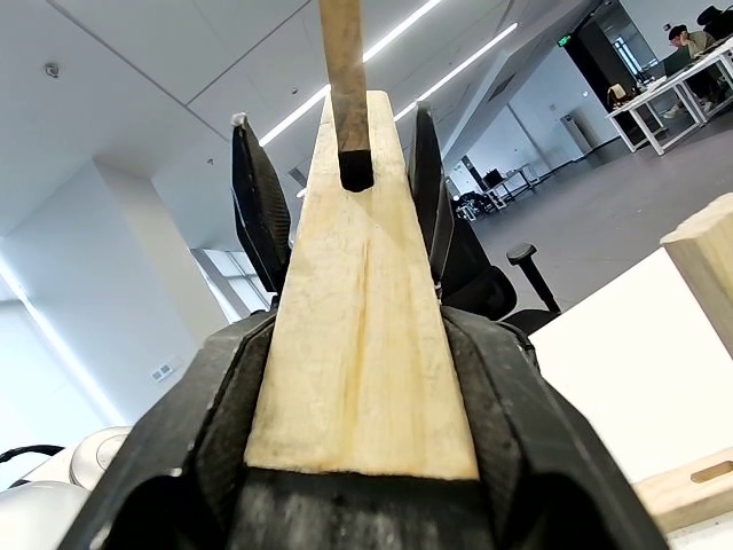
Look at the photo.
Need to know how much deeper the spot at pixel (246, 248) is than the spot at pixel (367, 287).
2.8 centimeters
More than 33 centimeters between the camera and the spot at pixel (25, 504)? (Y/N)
N
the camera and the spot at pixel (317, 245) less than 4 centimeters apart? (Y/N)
N
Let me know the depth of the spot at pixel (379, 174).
11.8 centimeters
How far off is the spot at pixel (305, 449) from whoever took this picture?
6.3 centimeters
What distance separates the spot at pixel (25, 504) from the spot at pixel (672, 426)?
52.9 centimeters
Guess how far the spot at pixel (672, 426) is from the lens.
33.6 centimeters
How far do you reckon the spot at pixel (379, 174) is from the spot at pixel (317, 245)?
3.8 centimeters
